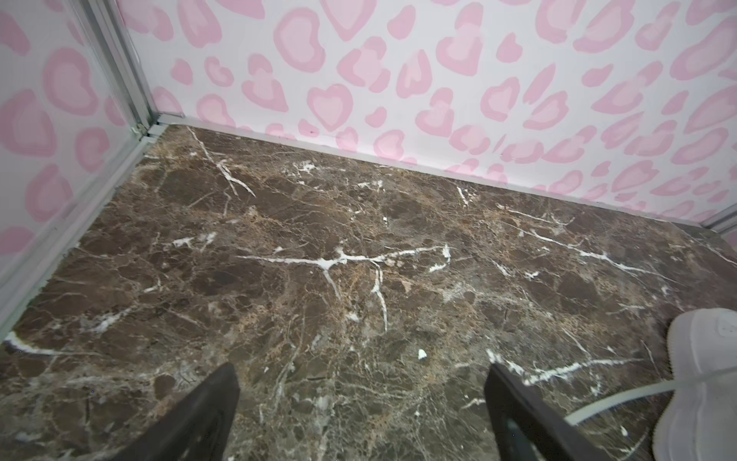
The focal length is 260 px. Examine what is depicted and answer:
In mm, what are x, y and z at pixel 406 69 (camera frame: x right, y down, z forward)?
(70, -221, 379)

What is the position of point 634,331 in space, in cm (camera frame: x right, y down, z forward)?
(38.4, 13.1, 35.9)

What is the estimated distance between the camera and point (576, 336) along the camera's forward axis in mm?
333

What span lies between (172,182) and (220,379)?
13.04 inches

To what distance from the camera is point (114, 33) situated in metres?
0.329

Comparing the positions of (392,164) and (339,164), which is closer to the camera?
(339,164)

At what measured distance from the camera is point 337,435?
0.731 ft

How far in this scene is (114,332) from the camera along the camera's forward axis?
0.229 metres

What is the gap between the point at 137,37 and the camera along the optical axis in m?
0.353

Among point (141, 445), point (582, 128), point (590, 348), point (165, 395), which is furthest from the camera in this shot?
point (582, 128)

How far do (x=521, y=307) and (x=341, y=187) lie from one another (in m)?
0.293

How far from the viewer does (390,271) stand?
1.079 ft

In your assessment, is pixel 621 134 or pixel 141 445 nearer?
pixel 141 445

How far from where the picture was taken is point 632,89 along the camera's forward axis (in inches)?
15.61

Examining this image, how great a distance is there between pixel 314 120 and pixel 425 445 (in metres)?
0.431

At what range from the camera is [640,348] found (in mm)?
344

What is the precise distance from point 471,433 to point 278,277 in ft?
0.790
